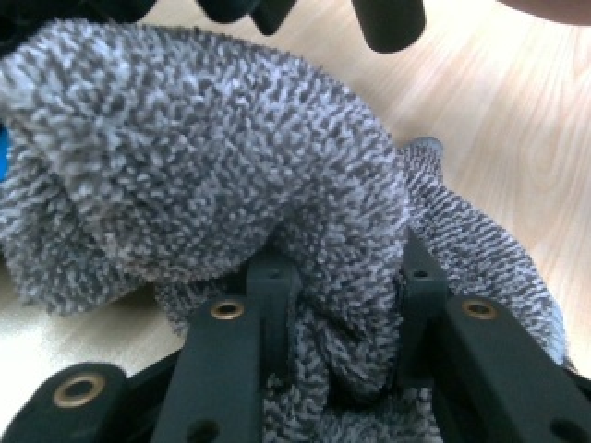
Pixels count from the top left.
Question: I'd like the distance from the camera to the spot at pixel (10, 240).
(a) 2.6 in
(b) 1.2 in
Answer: (a) 2.6 in

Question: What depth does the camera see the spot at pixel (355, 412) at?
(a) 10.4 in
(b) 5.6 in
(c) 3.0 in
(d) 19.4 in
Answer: (c) 3.0 in

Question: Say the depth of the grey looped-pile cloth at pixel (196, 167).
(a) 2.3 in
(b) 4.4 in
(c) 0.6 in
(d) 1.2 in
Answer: (a) 2.3 in

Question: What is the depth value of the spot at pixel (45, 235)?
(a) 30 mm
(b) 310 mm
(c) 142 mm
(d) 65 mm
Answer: (d) 65 mm

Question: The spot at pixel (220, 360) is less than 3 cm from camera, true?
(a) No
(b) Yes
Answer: (a) No

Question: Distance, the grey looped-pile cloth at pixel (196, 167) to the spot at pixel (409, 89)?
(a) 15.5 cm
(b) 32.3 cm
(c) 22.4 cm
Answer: (a) 15.5 cm

